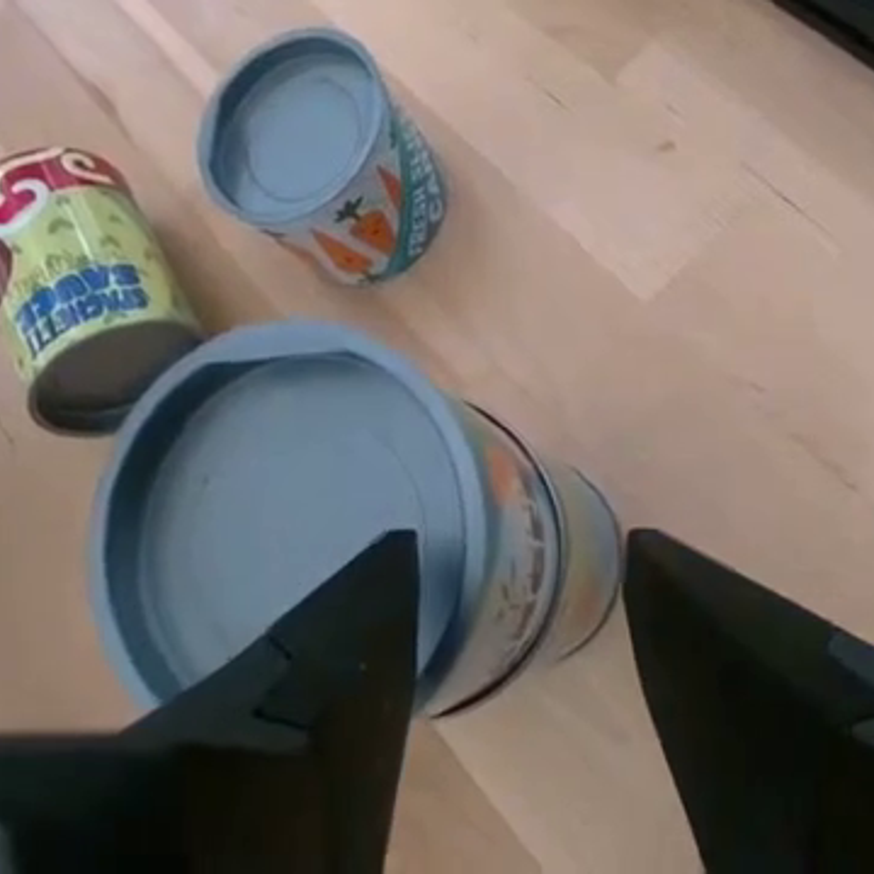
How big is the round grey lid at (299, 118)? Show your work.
True size ≈ 6.2 cm
Edge pixels: (219, 199), (365, 53)
Size in the image = sqrt((365 - 219)^2 + (199 - 53)^2) = 206 px
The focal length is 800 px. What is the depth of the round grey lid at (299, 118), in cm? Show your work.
Depth = focal length * true size / size in the image = 800 * 6.2 / 206 = 24.1 cm
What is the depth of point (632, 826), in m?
0.22
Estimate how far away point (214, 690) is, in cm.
6.3
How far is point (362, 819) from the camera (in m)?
0.07
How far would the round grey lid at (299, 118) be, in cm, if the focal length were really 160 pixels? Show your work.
Depth = focal length * true size / size in the image = 160 * 6.2 / 206 = 4.8 cm
